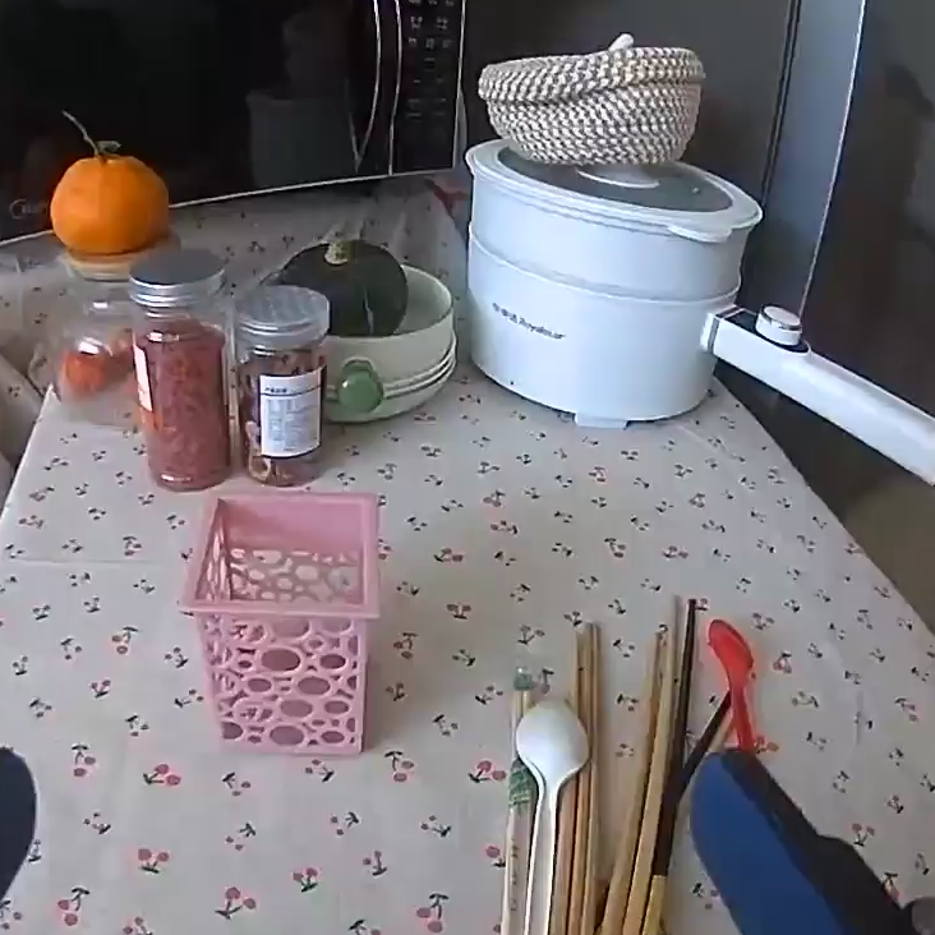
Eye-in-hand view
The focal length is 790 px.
Input: What is the longest dimension of the pink holder @ (x=282, y=569)? Reply in plain English.
Output: About 12 centimetres, I think.
Input: Determine the physical width of the pink holder @ (x=282, y=569). Reply in plain English.
Output: It measures about 7 centimetres.
Input: Who is nearer to the camera, the pink holder @ (x=282, y=569) or the microwave @ (x=240, y=50)? Reply in plain English.
Output: The pink holder is closer.
